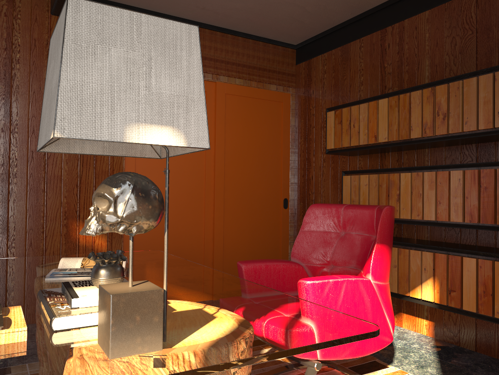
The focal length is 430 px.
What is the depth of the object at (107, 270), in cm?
134.7
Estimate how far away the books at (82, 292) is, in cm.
134.7
